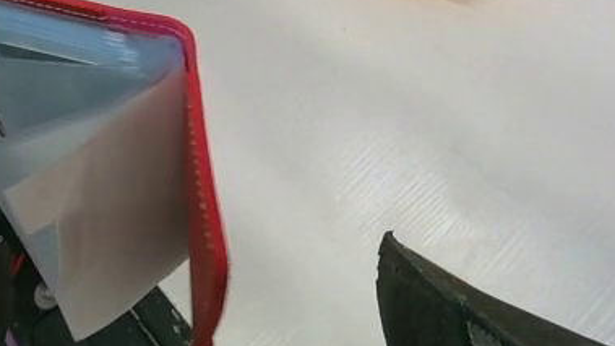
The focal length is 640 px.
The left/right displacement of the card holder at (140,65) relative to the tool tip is 15 mm left.
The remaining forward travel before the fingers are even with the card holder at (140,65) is 54 mm.
